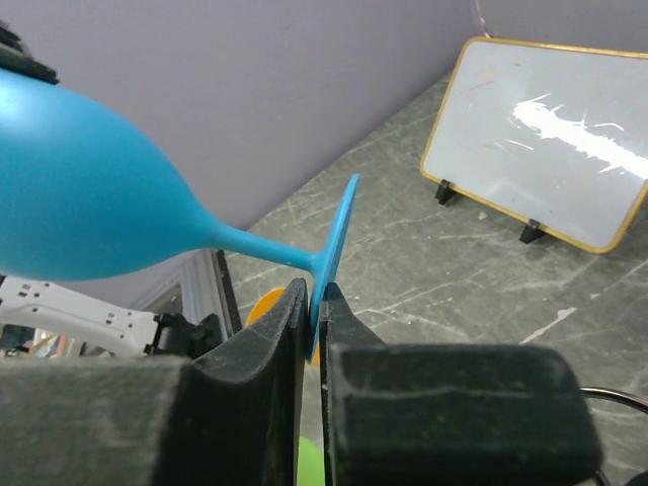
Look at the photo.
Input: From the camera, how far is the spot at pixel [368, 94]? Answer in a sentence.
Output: The z-distance from the camera to the spot at pixel [368, 94] is 0.79 metres.
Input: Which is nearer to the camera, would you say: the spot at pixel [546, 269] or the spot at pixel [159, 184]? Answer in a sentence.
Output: For the spot at pixel [546, 269] versus the spot at pixel [159, 184], closer to the camera is the spot at pixel [159, 184].
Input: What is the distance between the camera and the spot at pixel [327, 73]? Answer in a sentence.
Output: The camera is separated from the spot at pixel [327, 73] by 0.74 metres.
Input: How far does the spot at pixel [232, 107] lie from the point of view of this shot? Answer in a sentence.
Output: Measured from the camera, the spot at pixel [232, 107] is 0.72 metres away.
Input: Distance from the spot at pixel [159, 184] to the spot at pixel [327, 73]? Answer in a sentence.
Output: In the real scene, the spot at pixel [327, 73] and the spot at pixel [159, 184] are separated by 0.66 metres, point to point.
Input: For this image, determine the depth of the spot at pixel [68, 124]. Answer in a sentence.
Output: The camera's distance to the spot at pixel [68, 124] comes out to 0.14 metres.
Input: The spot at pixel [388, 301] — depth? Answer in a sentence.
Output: The distance from the camera to the spot at pixel [388, 301] is 0.59 metres.
